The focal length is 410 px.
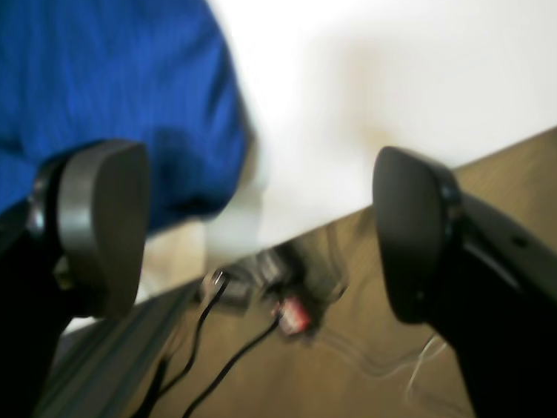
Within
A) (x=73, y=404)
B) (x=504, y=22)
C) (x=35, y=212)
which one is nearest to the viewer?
(x=35, y=212)

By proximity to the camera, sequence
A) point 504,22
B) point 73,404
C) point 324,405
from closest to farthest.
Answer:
point 504,22 → point 73,404 → point 324,405

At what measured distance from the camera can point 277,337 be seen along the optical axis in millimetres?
1062

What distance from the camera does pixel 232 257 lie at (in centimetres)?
17.4

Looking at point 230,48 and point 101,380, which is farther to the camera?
point 101,380

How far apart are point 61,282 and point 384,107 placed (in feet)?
0.391

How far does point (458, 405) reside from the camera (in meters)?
1.079

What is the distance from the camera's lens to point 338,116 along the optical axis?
15.1 cm

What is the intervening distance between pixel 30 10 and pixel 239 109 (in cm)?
8.8

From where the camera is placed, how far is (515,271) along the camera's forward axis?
2.55 inches

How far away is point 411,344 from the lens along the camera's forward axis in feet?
3.394

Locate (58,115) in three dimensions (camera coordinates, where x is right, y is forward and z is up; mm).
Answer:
(-90, 161, 38)

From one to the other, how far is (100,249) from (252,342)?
1058 mm

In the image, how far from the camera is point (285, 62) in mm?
148

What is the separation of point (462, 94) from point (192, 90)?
96 mm

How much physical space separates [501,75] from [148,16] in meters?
0.126

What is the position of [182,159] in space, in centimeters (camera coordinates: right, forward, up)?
(-3.7, 15.5, 1.9)

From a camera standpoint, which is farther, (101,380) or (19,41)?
(101,380)

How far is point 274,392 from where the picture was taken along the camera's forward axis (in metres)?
1.125

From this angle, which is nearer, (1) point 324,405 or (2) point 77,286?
(2) point 77,286

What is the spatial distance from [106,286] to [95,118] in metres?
0.101

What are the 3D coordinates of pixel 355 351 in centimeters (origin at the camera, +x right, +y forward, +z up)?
(19.7, 105.5, -36.6)

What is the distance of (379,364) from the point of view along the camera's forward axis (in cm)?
106.2
